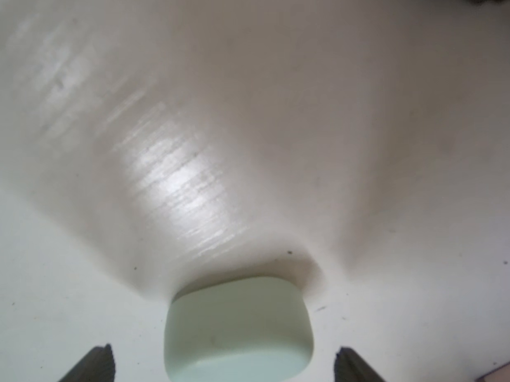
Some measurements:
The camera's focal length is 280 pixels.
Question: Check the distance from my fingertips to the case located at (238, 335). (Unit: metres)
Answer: The fingertips are 0.010 metres from the case located at (238, 335).

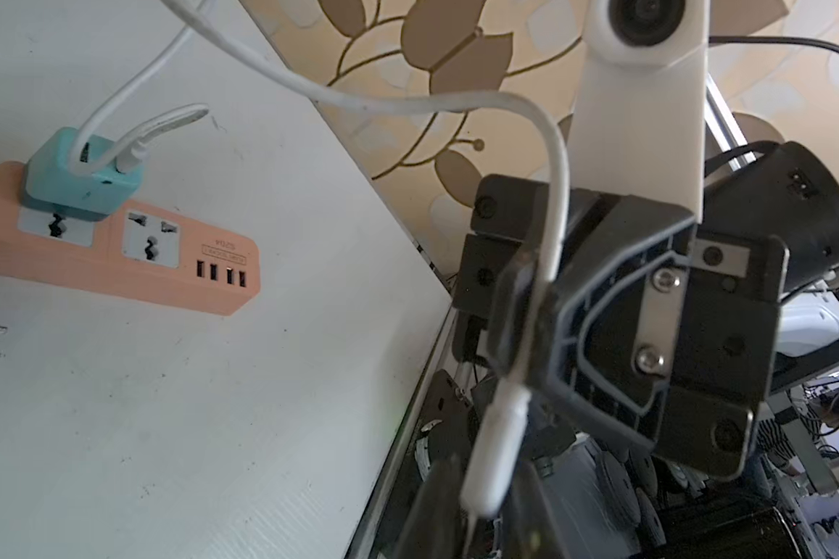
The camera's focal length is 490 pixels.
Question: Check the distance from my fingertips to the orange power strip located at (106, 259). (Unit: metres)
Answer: The fingertips are 0.286 metres from the orange power strip located at (106, 259).

